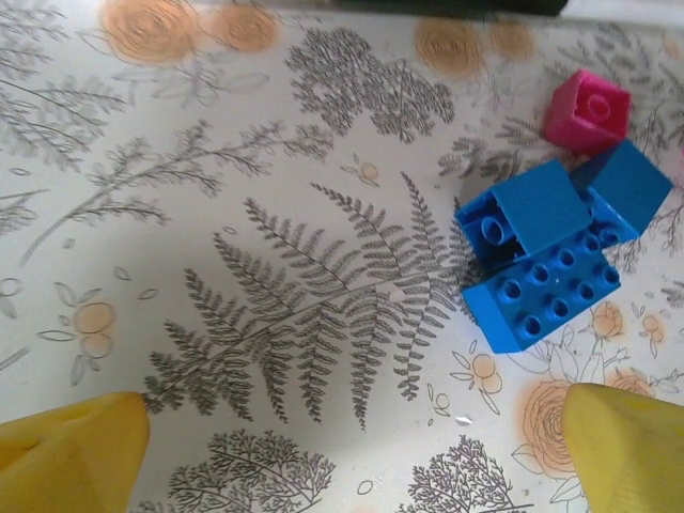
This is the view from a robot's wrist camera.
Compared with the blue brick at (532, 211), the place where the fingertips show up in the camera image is lower.
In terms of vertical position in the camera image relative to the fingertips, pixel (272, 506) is further down.
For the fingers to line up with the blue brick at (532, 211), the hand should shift 74 millimetres right.
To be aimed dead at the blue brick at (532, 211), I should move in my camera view up.
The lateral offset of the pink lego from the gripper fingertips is 118 millimetres right.
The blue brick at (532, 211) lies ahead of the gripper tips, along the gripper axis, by 90 millimetres.
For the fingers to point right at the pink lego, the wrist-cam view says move up.
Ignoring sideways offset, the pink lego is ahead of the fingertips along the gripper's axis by 145 millimetres.
